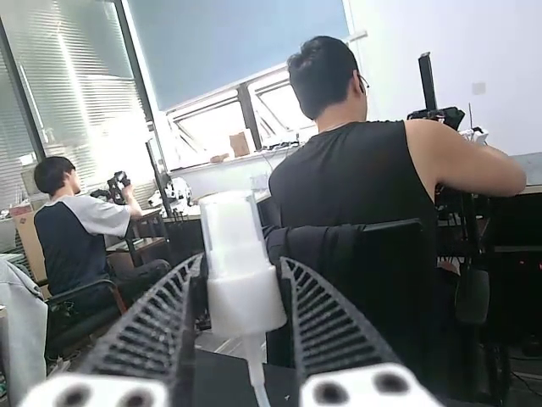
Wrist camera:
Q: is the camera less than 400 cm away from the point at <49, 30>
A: Yes
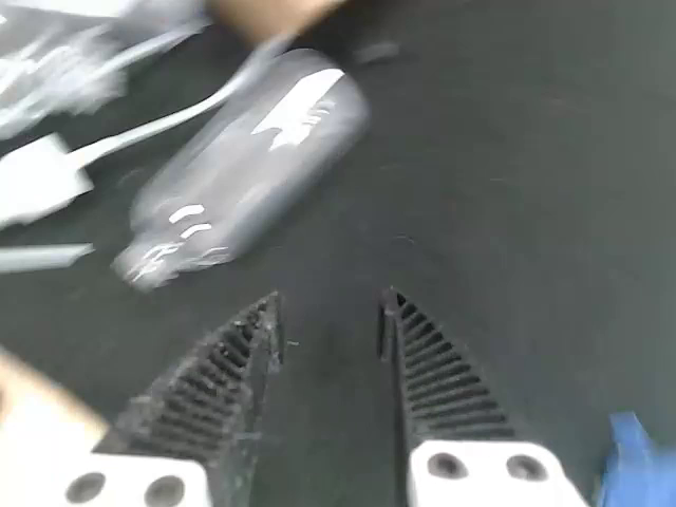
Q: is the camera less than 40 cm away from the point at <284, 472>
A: Yes
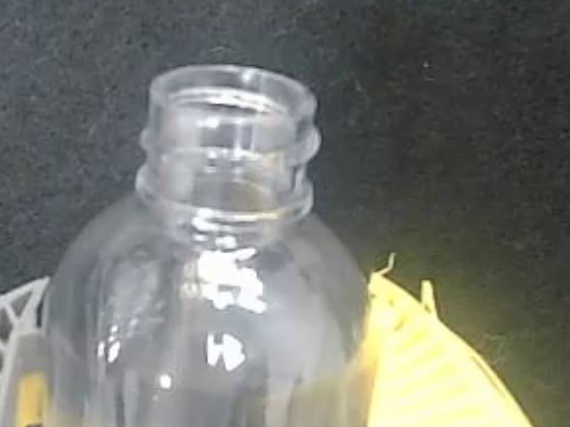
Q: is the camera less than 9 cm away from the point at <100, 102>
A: No
